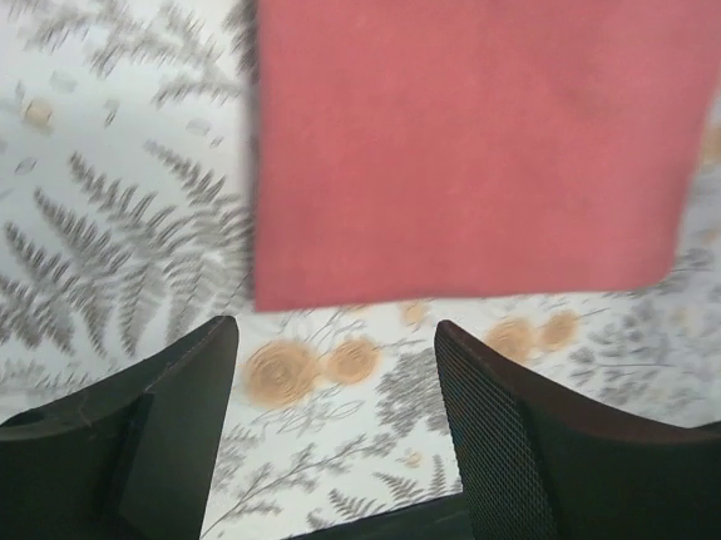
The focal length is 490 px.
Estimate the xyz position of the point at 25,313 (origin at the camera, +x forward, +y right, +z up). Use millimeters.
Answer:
(197, -140, -18)

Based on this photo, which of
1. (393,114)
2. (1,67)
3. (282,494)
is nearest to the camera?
(1,67)

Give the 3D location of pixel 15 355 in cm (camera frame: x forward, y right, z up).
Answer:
(20.0, -14.7, -3.6)

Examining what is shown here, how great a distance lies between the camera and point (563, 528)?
67 millimetres

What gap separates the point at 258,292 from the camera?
22.7 centimetres

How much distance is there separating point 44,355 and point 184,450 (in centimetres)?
14.3

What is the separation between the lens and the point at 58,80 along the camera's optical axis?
177 millimetres

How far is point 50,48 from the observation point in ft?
0.568

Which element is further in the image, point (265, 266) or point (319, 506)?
point (319, 506)

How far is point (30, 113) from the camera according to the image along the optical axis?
0.177 m

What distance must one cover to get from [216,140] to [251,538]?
0.737 feet

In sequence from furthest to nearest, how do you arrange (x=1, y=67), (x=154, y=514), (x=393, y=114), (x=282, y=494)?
(x=282, y=494)
(x=393, y=114)
(x=1, y=67)
(x=154, y=514)

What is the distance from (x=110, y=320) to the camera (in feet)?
0.695

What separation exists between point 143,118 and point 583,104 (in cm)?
21.8

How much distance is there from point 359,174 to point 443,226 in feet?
0.174

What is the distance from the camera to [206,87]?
0.652 feet

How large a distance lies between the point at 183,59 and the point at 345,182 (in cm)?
8.3

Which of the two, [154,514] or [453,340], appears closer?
[154,514]

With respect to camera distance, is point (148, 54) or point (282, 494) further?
point (282, 494)

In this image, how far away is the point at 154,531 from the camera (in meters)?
0.086

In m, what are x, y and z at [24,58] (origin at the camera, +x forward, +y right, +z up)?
(0.171, -0.122, 0.077)

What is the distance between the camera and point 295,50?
0.631 feet

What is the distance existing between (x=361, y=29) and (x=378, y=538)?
0.303 m
